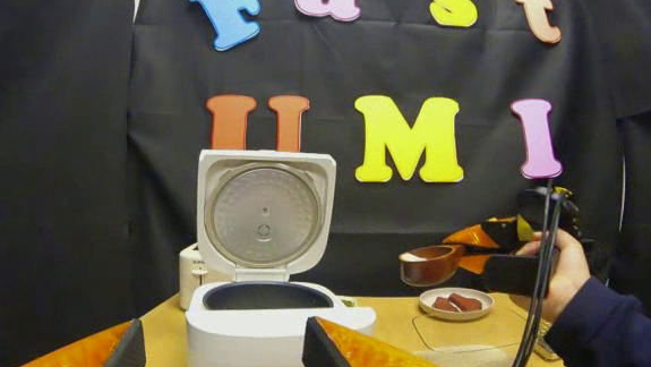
The depth of the surface at <180, 224> is 106.0 cm.
Seen from the camera, the rice cooker near <264, 348> lies at a depth of 34.8 cm.
The distance from the camera to the surface at <496, 214> is 111.7 cm.
The depth of the surface at <409, 44> is 115.5 cm.
The estimated depth of the surface at <392, 108> from the camera is 114.4 cm.
Going straight from the surface at <222, 187> to the rice cooker near <264, 348> covers 30.1 cm.
Checking the surface at <469, 154> against the surface at <241, 364>, the one with less depth is the surface at <241, 364>.
